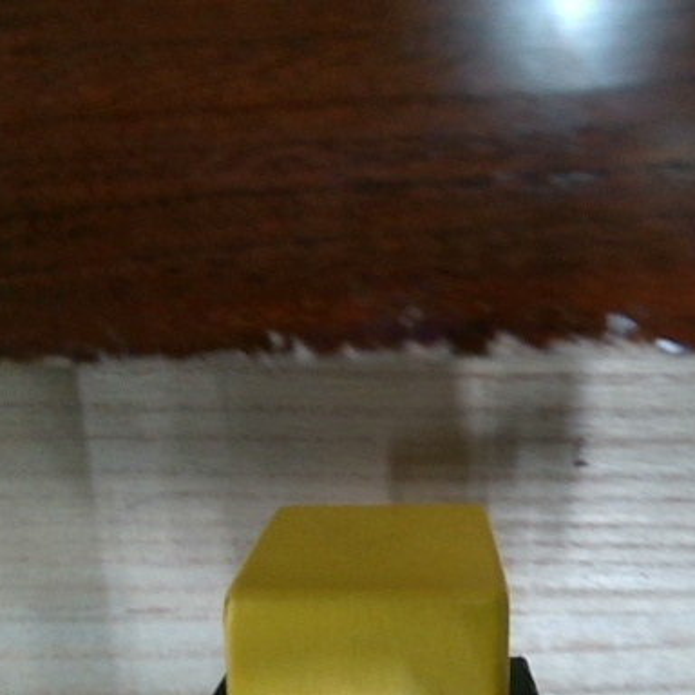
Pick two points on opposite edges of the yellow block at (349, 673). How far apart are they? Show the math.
Actual size ≈ 4.9 cm
Opposite edges: (228, 673), (505, 673)
Size in pixels = 505 − 228 = 277 px
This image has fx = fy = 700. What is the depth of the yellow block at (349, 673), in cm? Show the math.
Depth = focal length × actual size / size in pixels = 700 × 4.9 / 277 = 12.4 cm
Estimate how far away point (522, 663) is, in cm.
15.4
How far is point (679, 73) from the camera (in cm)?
15.9
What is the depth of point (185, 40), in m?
0.159
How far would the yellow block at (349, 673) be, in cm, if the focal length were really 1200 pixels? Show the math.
Depth = focal length × actual size / size in pixels = 1200 × 4.9 / 277 = 21.2 cm
